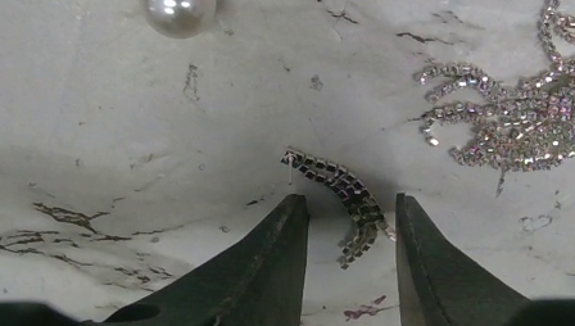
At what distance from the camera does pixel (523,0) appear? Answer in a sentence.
As far as I can tell, pixel (523,0) is 12.3 centimeters from the camera.

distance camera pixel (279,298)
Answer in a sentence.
Looking through the camera, pixel (279,298) is about 10.3 centimeters away.

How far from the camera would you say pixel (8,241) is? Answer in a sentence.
The camera is separated from pixel (8,241) by 16.3 centimeters.

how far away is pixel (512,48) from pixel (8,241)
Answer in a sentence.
Measured point to point, pixel (8,241) and pixel (512,48) are 14.2 centimeters apart.

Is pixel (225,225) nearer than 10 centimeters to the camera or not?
no

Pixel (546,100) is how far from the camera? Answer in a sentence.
The distance between the camera and pixel (546,100) comes out to 13.3 centimeters.

